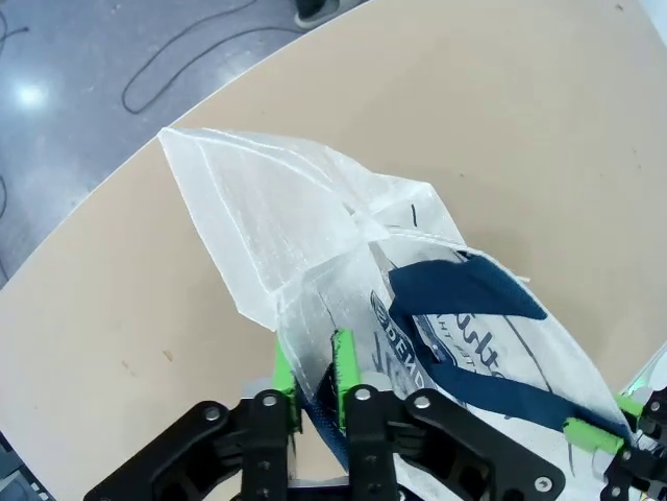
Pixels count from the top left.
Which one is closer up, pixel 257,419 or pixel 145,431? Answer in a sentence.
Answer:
In the depth comparison of pixel 257,419 and pixel 145,431, the closer one is pixel 257,419.
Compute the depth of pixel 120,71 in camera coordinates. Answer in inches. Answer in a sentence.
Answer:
Looking through the camera, pixel 120,71 is about 45.7 in away.
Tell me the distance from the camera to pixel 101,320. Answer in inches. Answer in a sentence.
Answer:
The scene depth at pixel 101,320 is 14.1 in.
